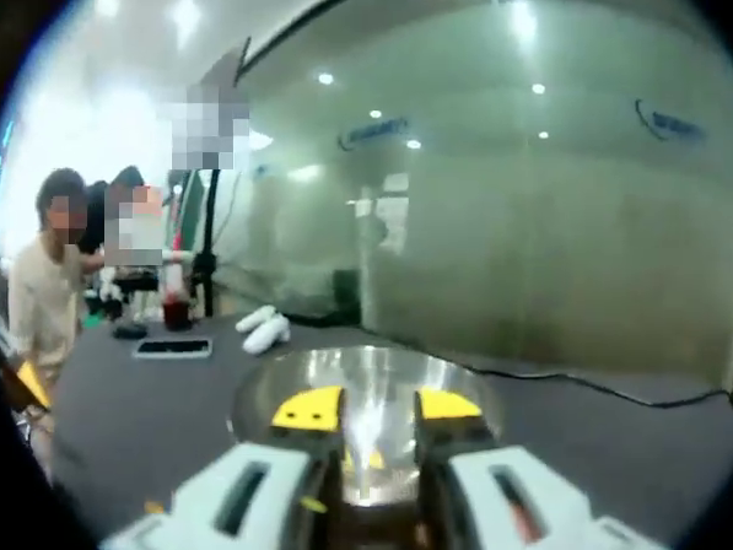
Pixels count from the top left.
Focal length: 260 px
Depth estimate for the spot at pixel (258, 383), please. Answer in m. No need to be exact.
It's 0.18 m away.
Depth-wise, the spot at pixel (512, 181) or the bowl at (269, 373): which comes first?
The bowl at (269, 373) is nearer.
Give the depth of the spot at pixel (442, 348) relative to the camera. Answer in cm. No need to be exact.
Somewhere near 58 cm.
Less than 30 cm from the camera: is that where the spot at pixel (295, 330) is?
nope
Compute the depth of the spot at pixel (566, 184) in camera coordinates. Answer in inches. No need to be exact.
The depth is 14 in.
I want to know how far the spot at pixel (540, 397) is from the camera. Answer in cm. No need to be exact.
I'd say 29 cm.
